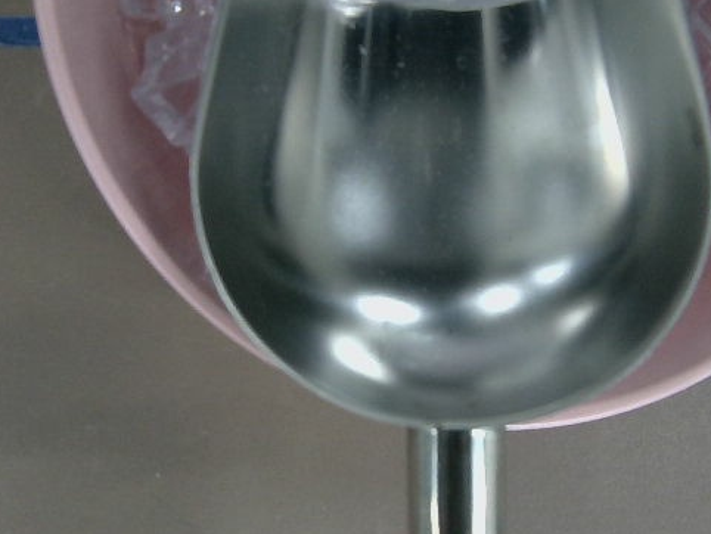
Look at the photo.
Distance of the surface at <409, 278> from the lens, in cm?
13
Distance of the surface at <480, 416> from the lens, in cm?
12
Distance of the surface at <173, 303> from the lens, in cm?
24
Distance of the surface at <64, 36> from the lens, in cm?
14
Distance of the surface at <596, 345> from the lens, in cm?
12
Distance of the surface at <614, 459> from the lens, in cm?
25
